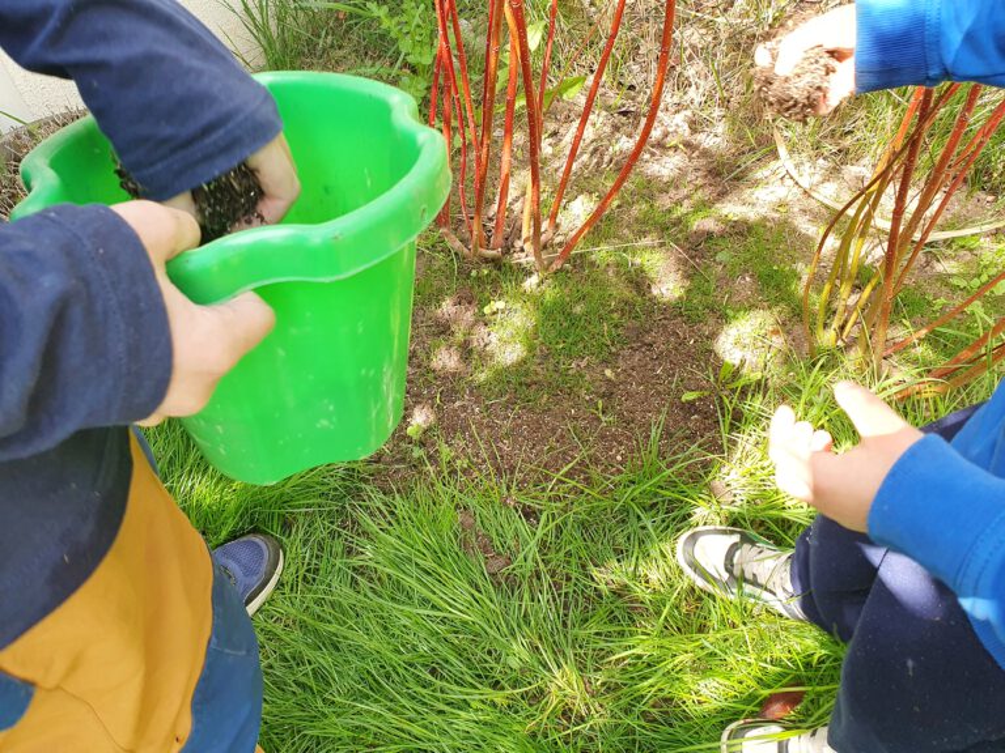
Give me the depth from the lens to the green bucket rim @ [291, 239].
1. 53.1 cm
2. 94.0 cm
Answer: 1
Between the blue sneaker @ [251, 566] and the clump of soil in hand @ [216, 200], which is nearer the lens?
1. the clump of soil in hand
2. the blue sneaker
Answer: 1
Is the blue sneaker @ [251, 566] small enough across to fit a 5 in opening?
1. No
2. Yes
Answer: 2
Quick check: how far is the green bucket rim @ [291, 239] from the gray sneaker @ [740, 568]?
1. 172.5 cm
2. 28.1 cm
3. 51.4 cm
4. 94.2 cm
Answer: 3
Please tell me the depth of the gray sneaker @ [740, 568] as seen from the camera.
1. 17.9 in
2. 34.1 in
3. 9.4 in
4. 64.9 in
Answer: 2
